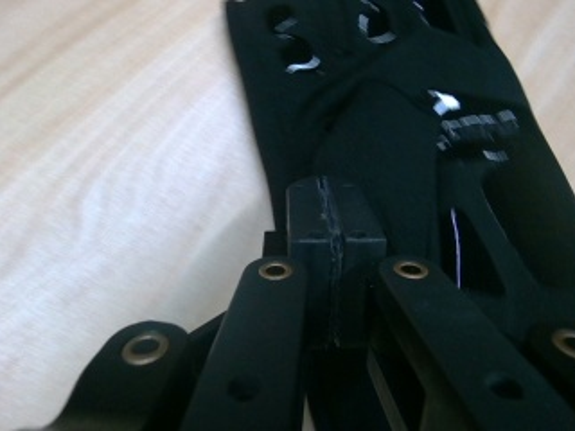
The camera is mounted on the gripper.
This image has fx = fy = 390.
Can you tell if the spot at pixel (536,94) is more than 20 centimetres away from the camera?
Nope.
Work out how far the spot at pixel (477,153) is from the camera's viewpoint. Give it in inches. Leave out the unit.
5.1
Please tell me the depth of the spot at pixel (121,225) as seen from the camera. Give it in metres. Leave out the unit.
0.121
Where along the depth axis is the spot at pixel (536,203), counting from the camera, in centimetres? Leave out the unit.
12.3
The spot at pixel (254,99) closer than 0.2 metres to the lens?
Yep.
